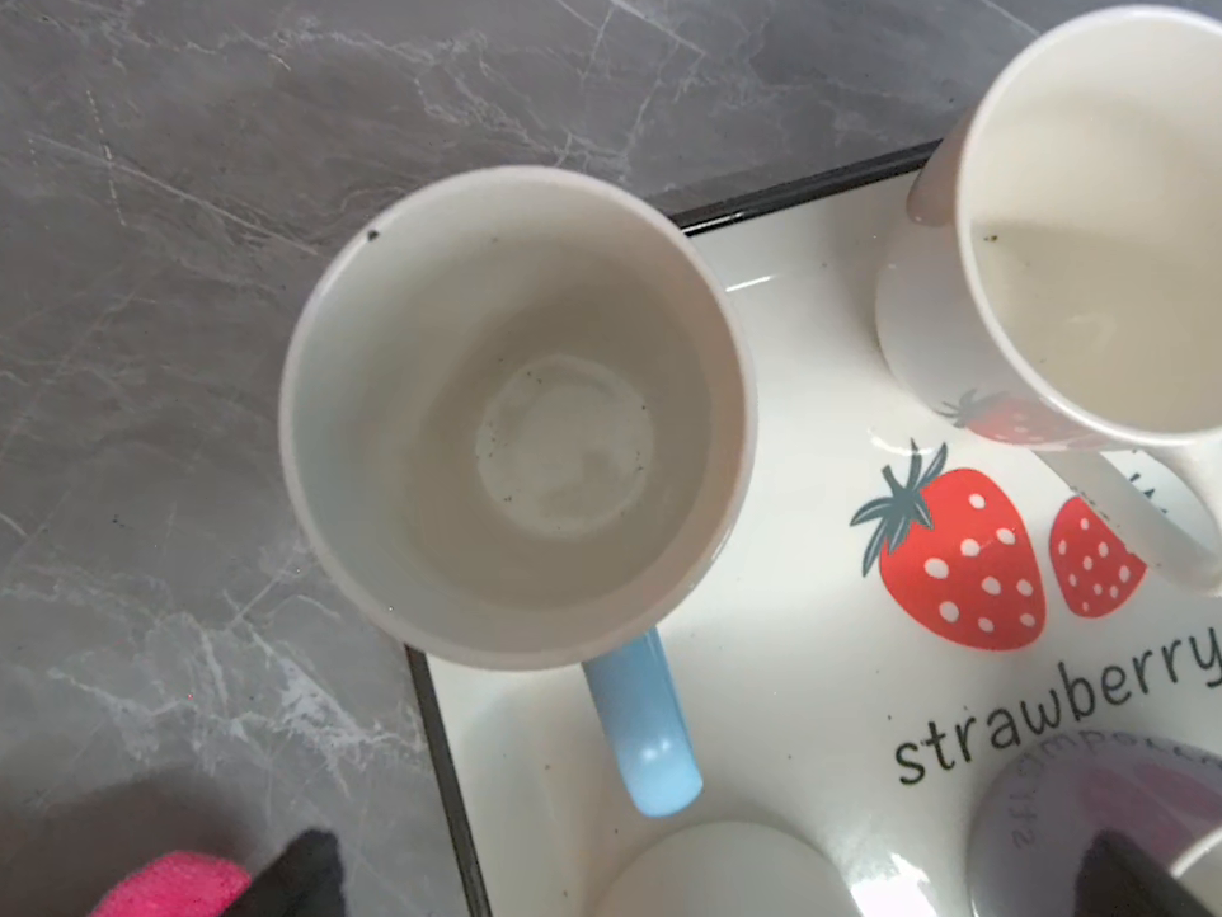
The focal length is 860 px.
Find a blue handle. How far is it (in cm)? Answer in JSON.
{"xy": [630, 680], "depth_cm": 15.7}
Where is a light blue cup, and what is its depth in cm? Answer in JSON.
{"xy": [520, 384], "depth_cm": 24.7}
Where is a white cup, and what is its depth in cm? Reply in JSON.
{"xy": [1121, 245], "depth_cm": 21.6}
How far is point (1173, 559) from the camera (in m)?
0.198
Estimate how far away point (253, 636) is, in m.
0.243
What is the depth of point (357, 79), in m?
0.263
